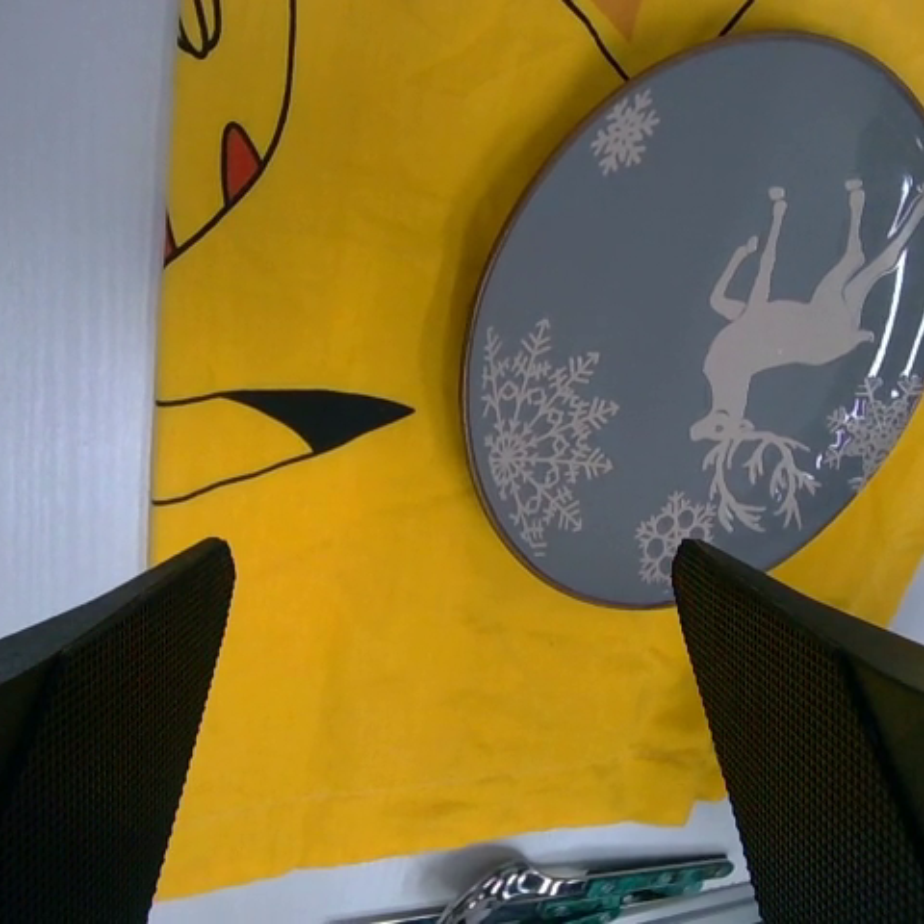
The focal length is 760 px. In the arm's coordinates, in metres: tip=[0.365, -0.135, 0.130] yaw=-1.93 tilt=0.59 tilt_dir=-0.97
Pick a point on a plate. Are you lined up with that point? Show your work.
Plate: pixel (711, 307)
Spot straight below the gripper: (331, 396)
Gap right in the image ~ 0.141 m
Gap up in the image ~ 0.020 m
Image right, in the arm's axes = (cos(yaw), sin(yaw)) = (cos(-1.93), sin(-1.93)) = (-0.352, -0.936)
Image up, in the arm's axes = (-sin(yaw), cos(yaw)) = (0.936, -0.352)
Move = gap right * image right + gap up * image up = 0.141 * (-0.352, -0.936) + 0.020 * (0.936, -0.352) = (-0.031, -0.139) m
Target = tip + move = (0.365, -0.135) + (-0.031, -0.139) = (0.334, -0.274) m
Distance to move = sqrt((-0.031)**2 + (-0.139)**2) = 0.142 m
Lined up (within 0.02 m)? 0.142 >= 0.02, so no
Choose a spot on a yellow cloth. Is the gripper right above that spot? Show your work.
Yellow cloth: pixel (412, 697)
Spot straight below the gripper: (331, 396)
Gap right in the image ~ 0.026 m
Gap up in the image ~ -0.134 m
Image right, in the arm's axes = (cos(yaw), sin(yaw)) = (cos(-1.93), sin(-1.93)) = (-0.352, -0.936)
Image up, in the arm's axes = (-sin(yaw), cos(yaw)) = (0.936, -0.352)
Move = gap right * image right + gap up * image up = 0.026 * (-0.352, -0.936) + (-0.134) * (0.936, -0.352) = (-0.135, 0.023) m
Target = tip + move = (0.365, -0.135) + (-0.135, 0.023) = (0.230, -0.112) m
Distance to move = sqrt((-0.135)**2 + 0.023**2) = 0.137 m
Lined up (within 0.02 m)? 0.137 >= 0.02, so no
